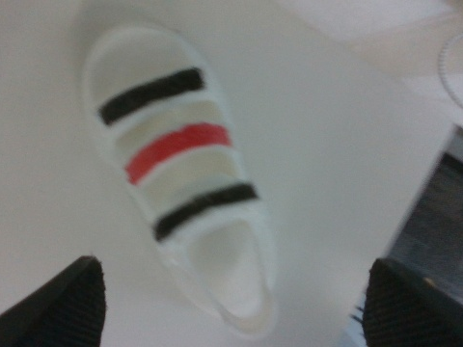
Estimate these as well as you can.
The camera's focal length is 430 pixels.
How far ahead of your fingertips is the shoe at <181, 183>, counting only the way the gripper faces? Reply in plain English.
The axial distance from the jaws to the shoe at <181, 183> is 6.1 centimetres.
